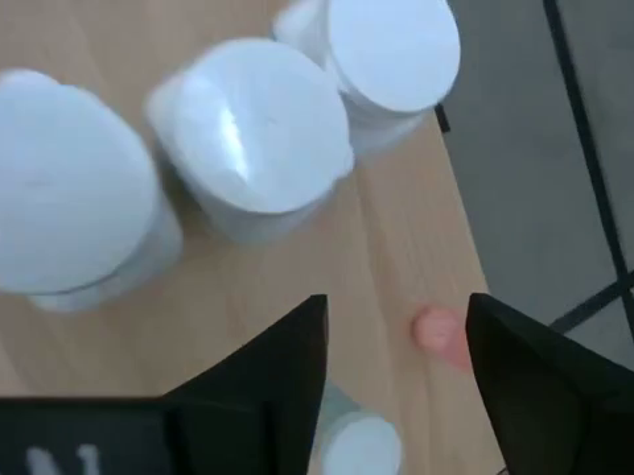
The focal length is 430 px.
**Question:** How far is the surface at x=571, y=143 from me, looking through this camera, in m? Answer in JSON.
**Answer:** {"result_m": 1.384}

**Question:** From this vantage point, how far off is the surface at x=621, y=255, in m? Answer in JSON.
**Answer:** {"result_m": 1.512}

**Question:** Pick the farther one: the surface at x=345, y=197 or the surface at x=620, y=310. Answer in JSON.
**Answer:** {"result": "surface at x=620, y=310"}

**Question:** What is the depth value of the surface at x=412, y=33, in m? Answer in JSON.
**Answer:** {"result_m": 0.112}

